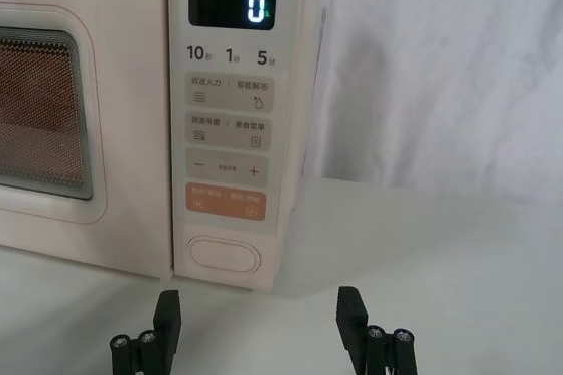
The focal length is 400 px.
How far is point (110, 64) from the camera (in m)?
0.264
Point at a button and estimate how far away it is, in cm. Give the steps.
Position in the image: (223, 254)
Edges: (188, 249), (260, 260)
Apparent span = sqrt((260 - 188)^2 + (260 - 249)^2) = 73 px
True span: about 5.7 cm
Distance = focal length * true span / apparent span = 400 * 5.7 / 73 = 31.2 cm
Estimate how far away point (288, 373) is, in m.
0.261
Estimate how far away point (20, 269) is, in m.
0.337
